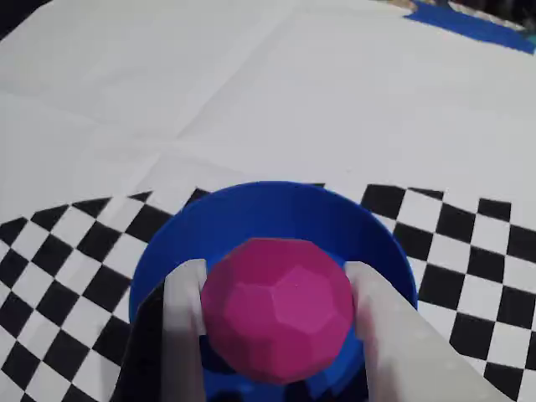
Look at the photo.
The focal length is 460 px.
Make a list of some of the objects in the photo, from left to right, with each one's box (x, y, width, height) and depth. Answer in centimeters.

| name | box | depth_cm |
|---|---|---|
| black white checkerboard | [0, 185, 536, 217] | 19.7 |
| blue plate | [130, 182, 287, 220] | 19.2 |

